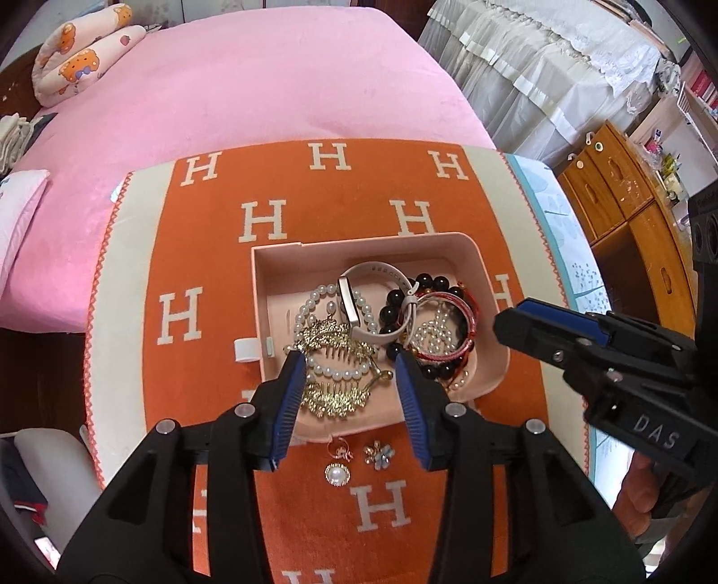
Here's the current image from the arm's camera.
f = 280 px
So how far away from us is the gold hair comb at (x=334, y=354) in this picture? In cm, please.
20.6
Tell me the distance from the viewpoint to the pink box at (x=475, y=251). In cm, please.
21.2
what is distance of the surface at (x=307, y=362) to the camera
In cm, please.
19.7
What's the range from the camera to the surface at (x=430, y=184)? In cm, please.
29.2
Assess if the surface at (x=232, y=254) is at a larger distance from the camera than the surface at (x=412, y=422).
yep
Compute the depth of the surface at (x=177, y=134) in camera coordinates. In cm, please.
44.4
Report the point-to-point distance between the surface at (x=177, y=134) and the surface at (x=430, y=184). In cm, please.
53.0
